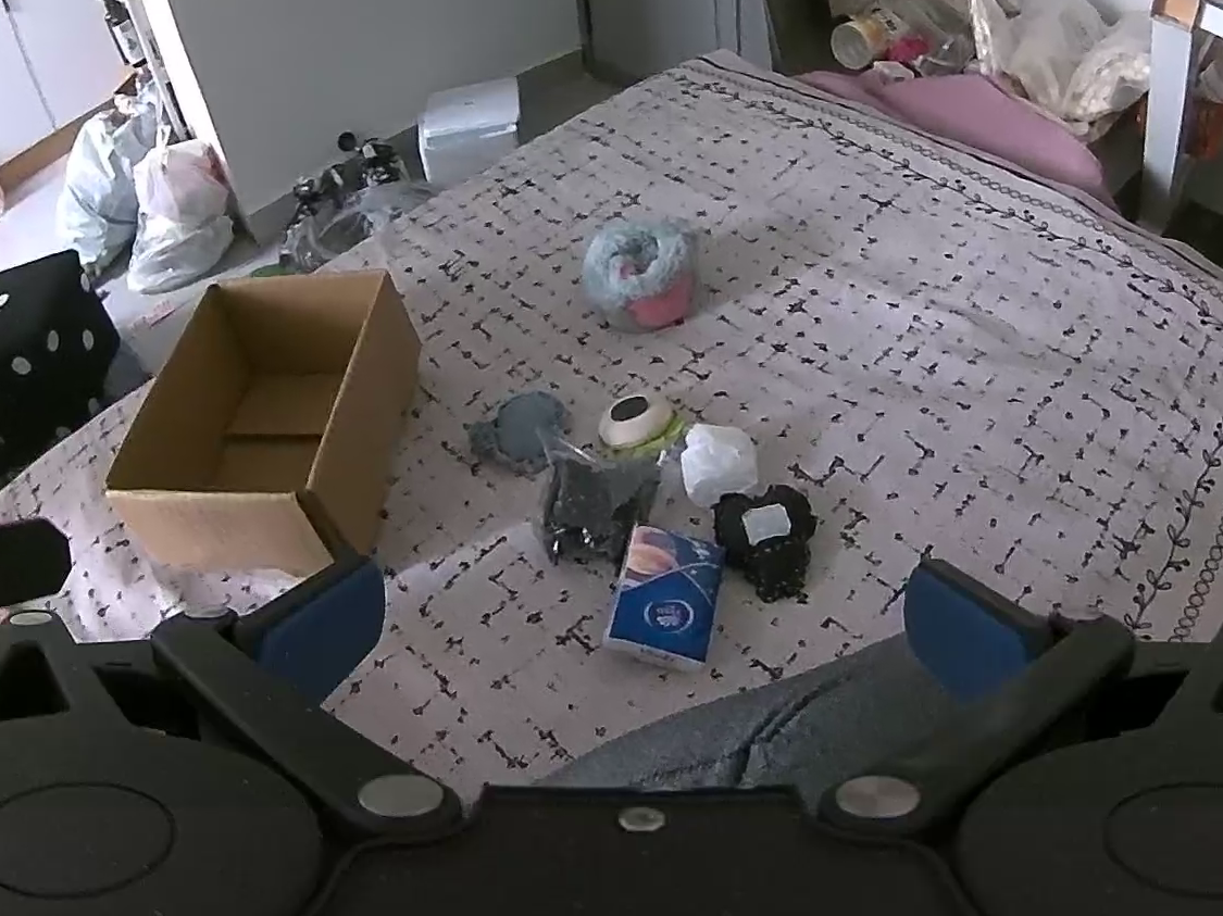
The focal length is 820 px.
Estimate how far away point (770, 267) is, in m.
0.620
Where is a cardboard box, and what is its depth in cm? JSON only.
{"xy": [259, 448], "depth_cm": 53.6}
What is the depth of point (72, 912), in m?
0.035
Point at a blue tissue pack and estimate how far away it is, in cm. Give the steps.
Location: (670, 585)
Edges: (615, 586), (714, 608)
Span in the image = sqrt((714 - 615)^2 + (608 - 586)^2) = 101 px
True span: about 5.1 cm
Depth = focal length * true span / span in the image = 820 * 5.1 / 101 = 41.4 cm
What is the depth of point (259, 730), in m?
0.061
